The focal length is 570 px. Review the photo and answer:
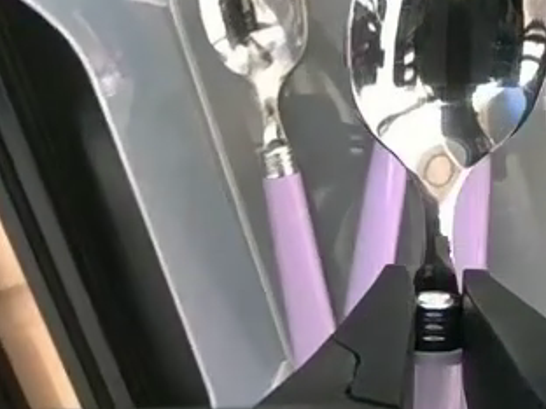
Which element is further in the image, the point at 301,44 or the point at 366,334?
the point at 301,44

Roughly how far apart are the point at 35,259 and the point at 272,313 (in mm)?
86

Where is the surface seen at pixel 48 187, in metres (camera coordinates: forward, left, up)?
(0.216, 0.076, 0.006)

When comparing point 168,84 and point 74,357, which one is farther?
point 74,357

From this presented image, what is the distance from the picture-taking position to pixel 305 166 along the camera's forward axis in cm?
21.2

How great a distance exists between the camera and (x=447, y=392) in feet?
0.301

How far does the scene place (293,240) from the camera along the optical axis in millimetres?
202

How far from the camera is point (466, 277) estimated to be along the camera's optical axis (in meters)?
0.094

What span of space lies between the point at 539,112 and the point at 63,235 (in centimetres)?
17.8

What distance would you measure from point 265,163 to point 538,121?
10.2 cm

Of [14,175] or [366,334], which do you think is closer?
[366,334]

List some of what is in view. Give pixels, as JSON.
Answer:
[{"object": "silver spoon", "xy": [443, 39]}]

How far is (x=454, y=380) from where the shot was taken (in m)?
0.091

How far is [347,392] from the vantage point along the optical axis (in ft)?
0.198

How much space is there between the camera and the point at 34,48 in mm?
211

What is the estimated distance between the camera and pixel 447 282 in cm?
9.5

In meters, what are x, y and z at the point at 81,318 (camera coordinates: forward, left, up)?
(0.225, 0.068, -0.042)
